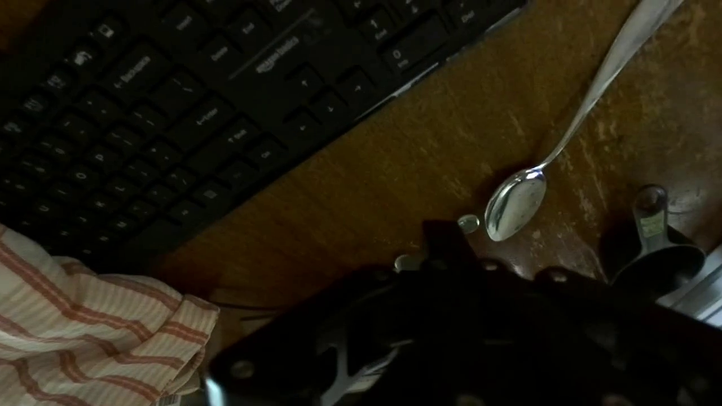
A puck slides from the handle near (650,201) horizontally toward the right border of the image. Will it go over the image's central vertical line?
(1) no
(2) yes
1
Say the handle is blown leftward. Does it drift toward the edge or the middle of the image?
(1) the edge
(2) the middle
2
